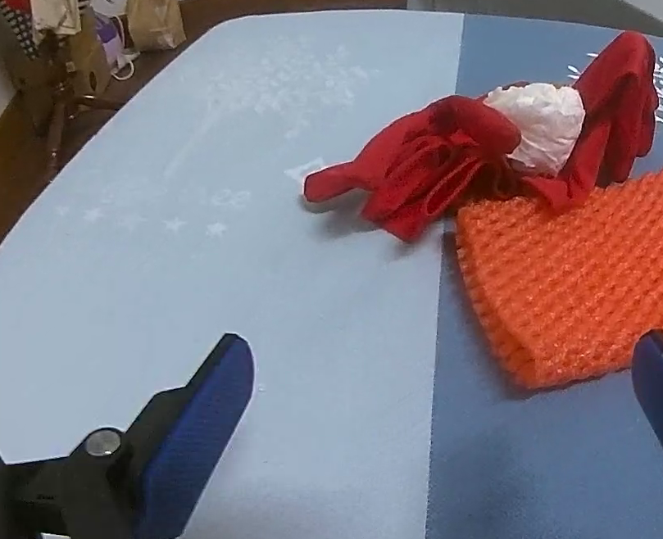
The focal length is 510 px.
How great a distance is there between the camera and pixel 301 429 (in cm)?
18.2

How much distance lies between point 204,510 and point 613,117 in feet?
0.813

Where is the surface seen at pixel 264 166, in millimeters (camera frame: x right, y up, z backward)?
(-42, 61, -299)

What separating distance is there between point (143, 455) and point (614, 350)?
15.9 centimetres

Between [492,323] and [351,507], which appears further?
[492,323]

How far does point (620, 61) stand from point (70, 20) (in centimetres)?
139.2

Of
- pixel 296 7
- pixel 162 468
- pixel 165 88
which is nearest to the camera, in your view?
pixel 162 468

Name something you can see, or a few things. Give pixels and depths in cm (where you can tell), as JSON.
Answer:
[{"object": "white crumpled wad", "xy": [546, 125], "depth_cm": 20.5}, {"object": "coat rack", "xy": [56, 108], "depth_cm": 126.8}, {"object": "red cloth", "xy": [460, 154], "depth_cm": 21.9}, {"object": "orange foam net", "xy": [615, 277]}]

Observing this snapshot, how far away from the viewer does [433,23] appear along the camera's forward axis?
0.432 meters

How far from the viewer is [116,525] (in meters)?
0.061

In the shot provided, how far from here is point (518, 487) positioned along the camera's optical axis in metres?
0.154

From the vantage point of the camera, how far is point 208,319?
0.223m

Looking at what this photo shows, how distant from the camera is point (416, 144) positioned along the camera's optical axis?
228mm

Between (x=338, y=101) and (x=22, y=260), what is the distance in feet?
0.791

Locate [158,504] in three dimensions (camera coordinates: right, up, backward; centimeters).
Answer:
(-3.1, -4.0, -7.6)

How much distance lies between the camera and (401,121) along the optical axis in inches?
9.33

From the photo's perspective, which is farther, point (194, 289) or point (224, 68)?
point (224, 68)

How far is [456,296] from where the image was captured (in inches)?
8.45
